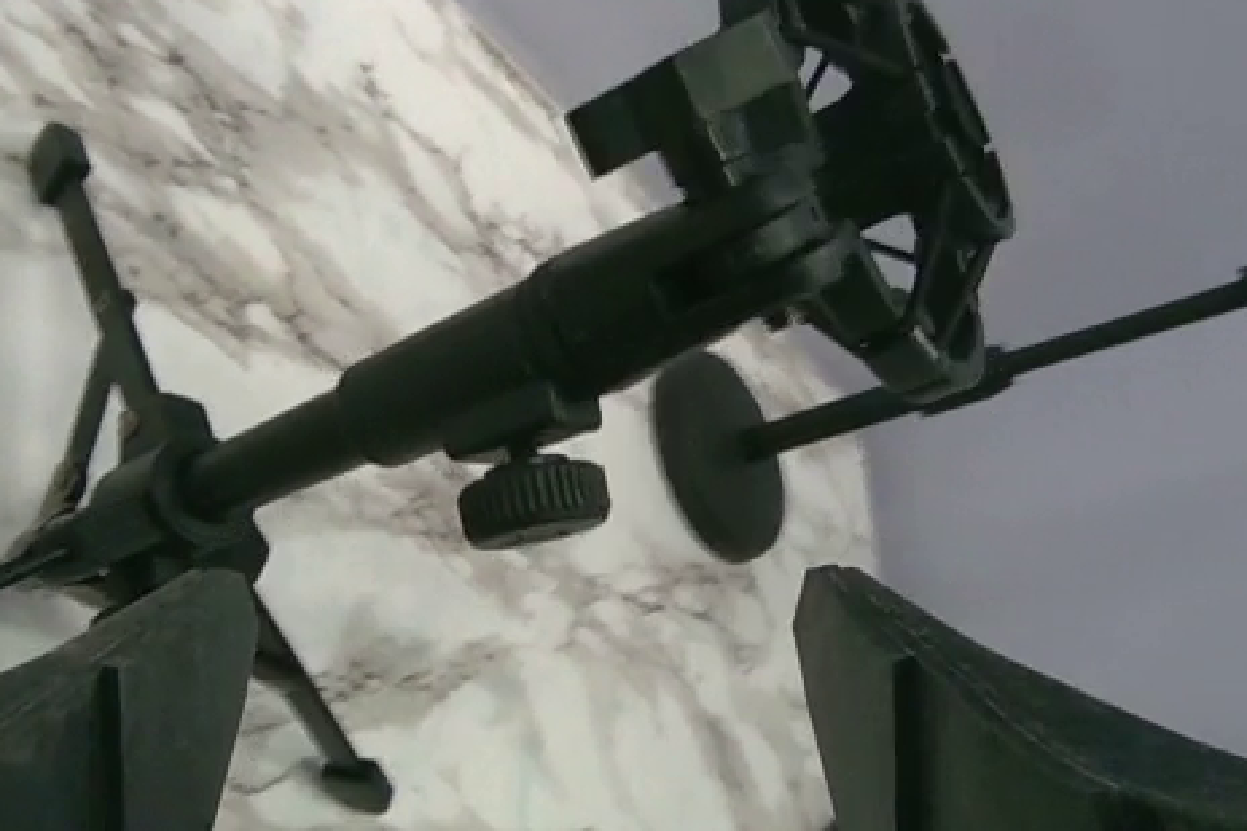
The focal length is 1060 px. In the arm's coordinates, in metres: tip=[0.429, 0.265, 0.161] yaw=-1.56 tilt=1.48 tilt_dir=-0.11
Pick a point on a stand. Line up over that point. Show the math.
Stand: at (716, 442)
Spot straight below the gripper: (16, 774)
Offset right in the image ≈ 0.282 m
Offset up in the image ≈ 0.216 m
Image right, in the arm's axes = (cos(yaw), sin(yaw)) = (cos(-1.56), sin(-1.56)) = (0.011, -1.000)
Image up, in the arm's axes = (-sin(yaw), cos(yaw)) = (1.000, 0.011)
Move = offset right · image right + offset up · image up = 0.282 · (0.011, -1.000) + 0.216 · (1.000, 0.011) = (0.219, -0.280) m
Target = tip + move = (0.429, 0.265) + (0.219, -0.280) = (0.648, -0.015) m
Distance to move = √(0.219² + (-0.280)²) = 0.355 m
Lined up already (within 0.02 m)? 0.355 ≥ 0.02, so no
